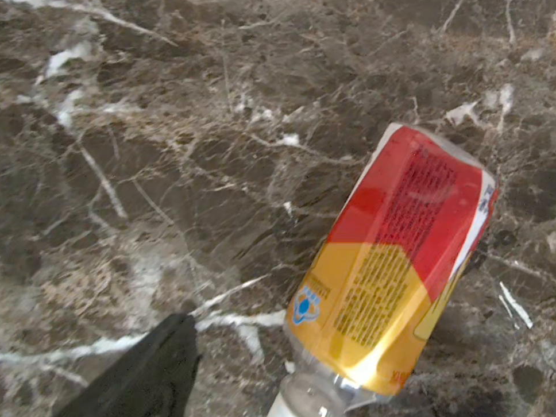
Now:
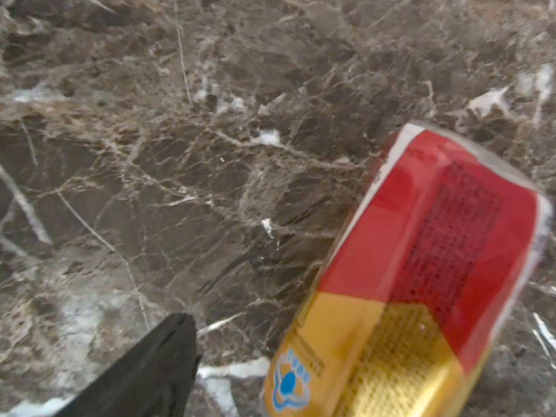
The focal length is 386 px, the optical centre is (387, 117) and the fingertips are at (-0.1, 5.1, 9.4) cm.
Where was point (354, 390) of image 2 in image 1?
[350, 304]
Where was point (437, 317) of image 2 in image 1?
[409, 254]
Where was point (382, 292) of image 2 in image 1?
[370, 237]
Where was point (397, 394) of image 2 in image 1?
[380, 308]
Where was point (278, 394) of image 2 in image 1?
[297, 315]
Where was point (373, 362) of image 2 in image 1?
[364, 285]
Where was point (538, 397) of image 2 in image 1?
[504, 351]
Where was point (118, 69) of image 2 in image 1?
[179, 88]
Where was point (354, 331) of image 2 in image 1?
[350, 264]
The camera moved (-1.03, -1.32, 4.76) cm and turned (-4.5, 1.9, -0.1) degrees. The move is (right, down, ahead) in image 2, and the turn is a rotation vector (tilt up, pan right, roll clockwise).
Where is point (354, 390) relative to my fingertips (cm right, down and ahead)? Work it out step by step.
Match in image 1: (350, 304)
Lens distortion: small
Without the rotation = (350, 304) rotated by (4.5, -1.9, 0.1) degrees = (338, 268)
Shift in y = 268 - 390 = -122 px
Pixels from centre = 268 - 117 = 151 px
Depth = (focal length · move down - pixels from centre · move ahead) / shift = (386 · (-1.32) - 151 · 4.76) / (-122) = (-509.52 - 718.76) / (-122) = -1228.28 / (-122) = 10.1 cm
Right of the camera ≈ -0.9 cm
Down from the camera ≈ 6.7 cm
From the fingertips = (right, down, depth) - fingertips = (-0.9, 6.7, 10.1) - (-0.1, 5.1, 9.4) = (-0.8, 1.6, 0.7) cm
Between the fingers? maybe
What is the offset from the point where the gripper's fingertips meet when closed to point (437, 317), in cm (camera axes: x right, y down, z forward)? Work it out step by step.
Match in image 1: (409, 254)
Lens distortion: small
Without the rotation = (409, 254) rotated by (4.5, -1.9, 0.1) degrees = (396, 221)
Shift in y = 221 - 317 = -96 px
Pixels from centre = 221 - 117 = 104 px
Depth = (focal length · move down - pixels from centre · move ahead) / shift = (386 · (-1.32) - 104 · 4.76) / (-96) = (-509.52 - 495.04) / (-96) = -1004.56 / (-96) = 10.5 cm
Right of the camera ≈ 1.4 cm
Down from the camera ≈ 5.0 cm
From the fingertips = (right, down, depth) - fingertips = (1.4, 5.0, 10.5) - (-0.1, 5.1, 9.4) = (1.5, -0.1, 1.1) cm
Between the fingers? maybe
